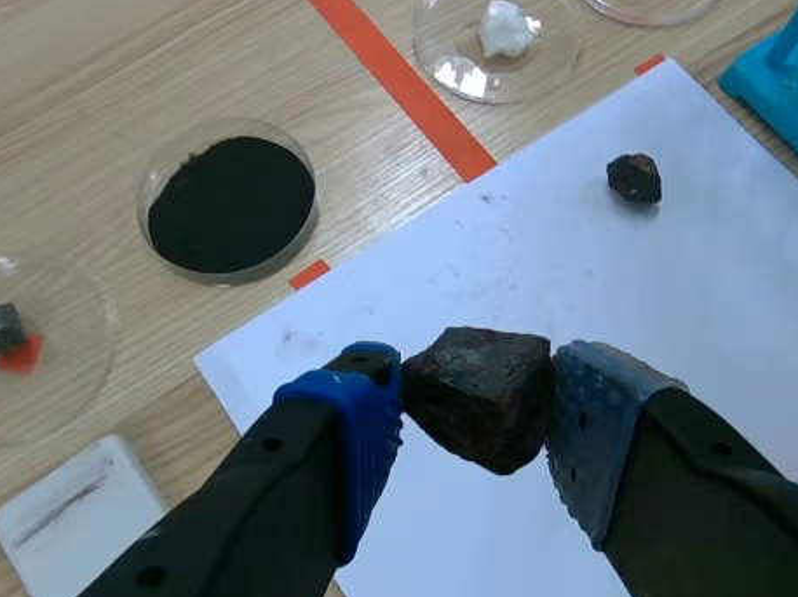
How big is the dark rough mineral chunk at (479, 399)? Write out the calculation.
Actual size ≈ 3.1 cm
Edge pixels: (403, 390), (550, 409)
Apparent size = √((550 − 403)² + (409 − 390)²) = 148 px
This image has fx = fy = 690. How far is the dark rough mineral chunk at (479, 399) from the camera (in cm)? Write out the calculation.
Depth = focal length × actual size ÷ apparent size = 690 × 3.1 ÷ 148 = 14.5 cm
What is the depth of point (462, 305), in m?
0.325
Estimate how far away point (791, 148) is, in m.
0.351
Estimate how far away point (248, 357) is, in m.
0.317
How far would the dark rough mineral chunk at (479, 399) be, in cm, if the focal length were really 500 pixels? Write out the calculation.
Depth = focal length × actual size ÷ apparent size = 500 × 3.1 ÷ 148 = 10.5 cm
